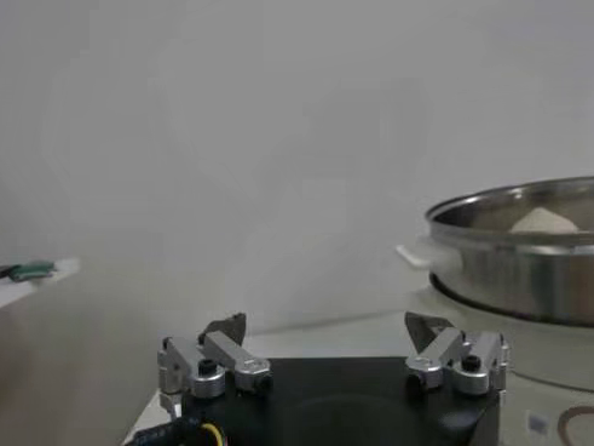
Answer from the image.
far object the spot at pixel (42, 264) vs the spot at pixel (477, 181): the spot at pixel (477, 181)
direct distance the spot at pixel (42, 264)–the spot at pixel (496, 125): 29 inches
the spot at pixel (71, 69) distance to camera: 27 inches
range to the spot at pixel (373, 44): 26 inches
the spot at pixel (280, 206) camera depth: 28 inches
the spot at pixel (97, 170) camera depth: 28 inches
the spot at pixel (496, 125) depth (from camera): 26 inches
